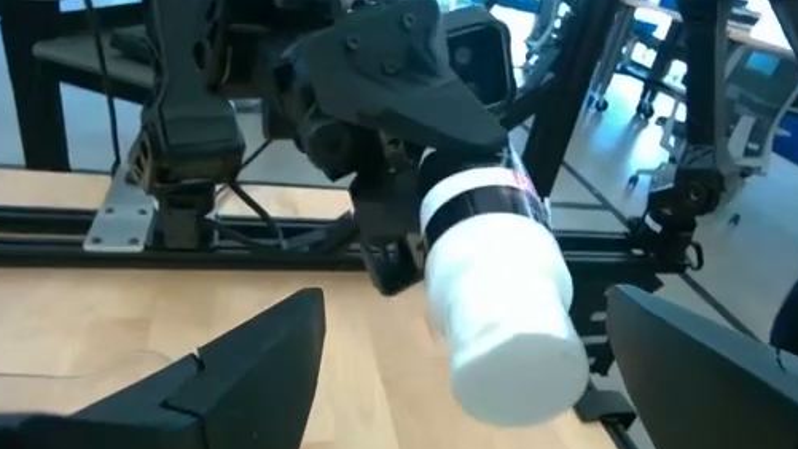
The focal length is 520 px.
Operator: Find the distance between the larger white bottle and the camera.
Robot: 111mm
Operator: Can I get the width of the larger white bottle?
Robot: 33mm
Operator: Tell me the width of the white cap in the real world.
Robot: 25mm
